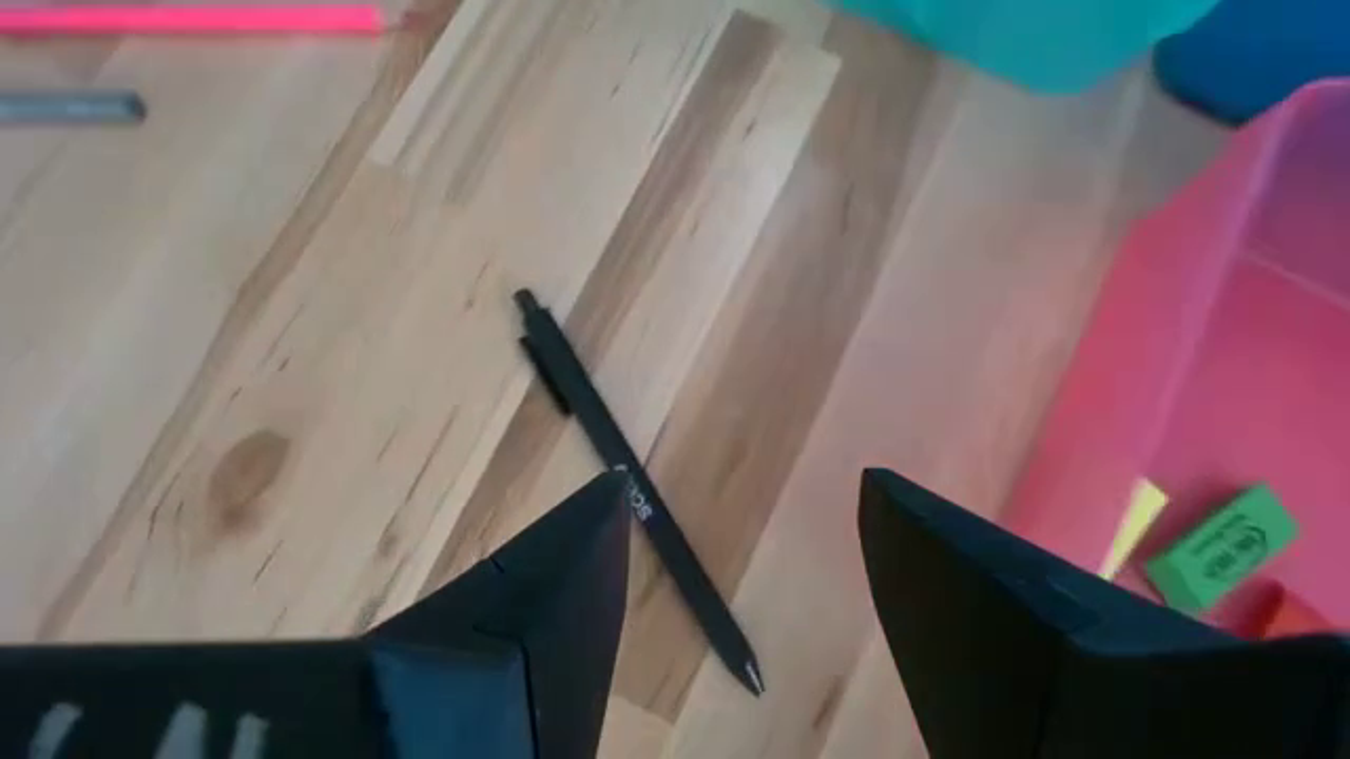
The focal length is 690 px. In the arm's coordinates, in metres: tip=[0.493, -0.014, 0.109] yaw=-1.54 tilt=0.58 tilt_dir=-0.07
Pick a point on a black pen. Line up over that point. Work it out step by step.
Black pen: at (682, 563)
Spot straight below the gripper: (699, 514)
Gap right in the image ≈ -0.005 m
Gap up in the image ≈ -0.015 m
Image right, in the arm's axes = (cos(yaw), sin(yaw)) = (cos(-1.54), sin(-1.54)) = (0.031, -1.000)
Image up, in the arm's axes = (-sin(yaw), cos(yaw)) = (1.000, 0.031)
Move = gap right · image right + gap up · image up = -0.005 · (0.031, -1.000) + (-0.015) · (1.000, 0.031) = (-0.015, 0.005) m
Goal = tip + move = (0.493, -0.014) + (-0.015, 0.005) = (0.478, -0.009) m
Length of the move = √((-0.015)² + 0.005²) = 0.016 m
Lined up before moving (within 0.02 m)? 0.016 < 0.02, so yes
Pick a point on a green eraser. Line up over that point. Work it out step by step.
Green eraser: at (1220, 551)
Spot straight below the gripper: (699, 514)
Gap right in the image ≈ 0.167 m
Gap up in the image ≈ -0.012 m
Image right, in the arm's axes = (cos(yaw), sin(yaw)) = (cos(-1.54), sin(-1.54)) = (0.031, -1.000)
Image up, in the arm's axes = (-sin(yaw), cos(yaw)) = (1.000, 0.031)
Move = gap right · image right + gap up · image up = 0.167 · (0.031, -1.000) + (-0.012) · (1.000, 0.031) = (-0.007, -0.167) m
Goal = tip + move = (0.493, -0.014) + (-0.007, -0.167) = (0.486, -0.181) m
Length of the move = √((-0.007)² + (-0.167)²) = 0.167 m
Lined up before moving (within 0.02 m)? 0.167 ≥ 0.02, so no
